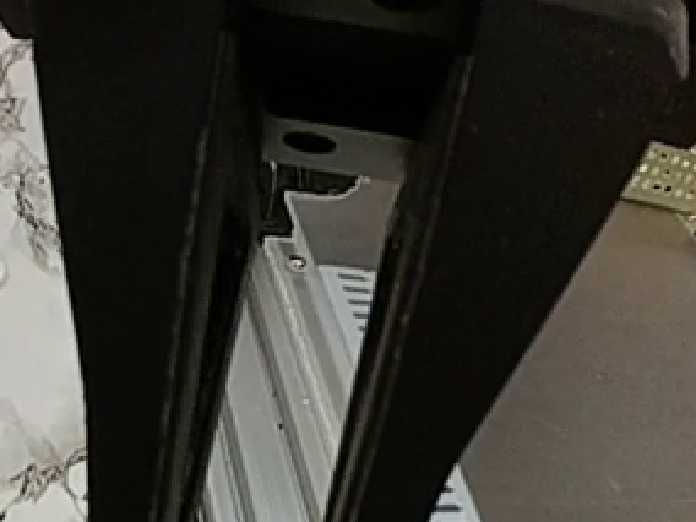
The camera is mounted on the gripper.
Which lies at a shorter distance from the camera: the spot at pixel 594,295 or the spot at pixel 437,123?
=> the spot at pixel 437,123
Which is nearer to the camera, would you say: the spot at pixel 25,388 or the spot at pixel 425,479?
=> the spot at pixel 425,479
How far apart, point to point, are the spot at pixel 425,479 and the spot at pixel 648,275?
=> 23.7in
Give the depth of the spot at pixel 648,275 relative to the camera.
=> 24.8in
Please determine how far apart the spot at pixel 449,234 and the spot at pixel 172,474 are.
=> 1.3in
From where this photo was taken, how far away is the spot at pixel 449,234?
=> 2.8in
